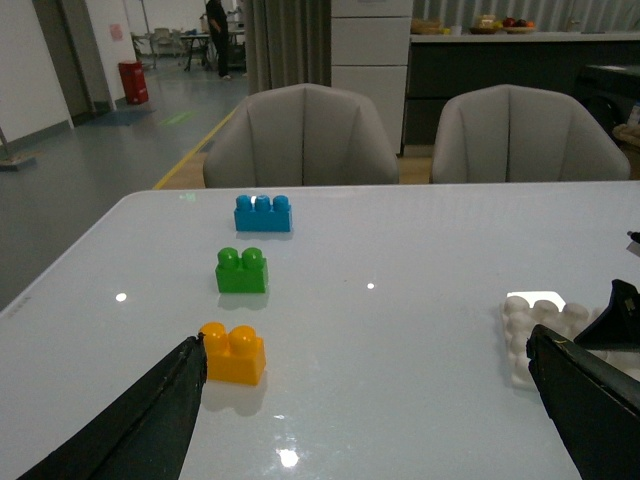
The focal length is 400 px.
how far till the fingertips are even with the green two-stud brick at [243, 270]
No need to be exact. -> About 36cm
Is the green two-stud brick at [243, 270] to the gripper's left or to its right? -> Left
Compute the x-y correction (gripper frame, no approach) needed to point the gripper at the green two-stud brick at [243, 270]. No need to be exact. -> 11cm to the left, 22cm down
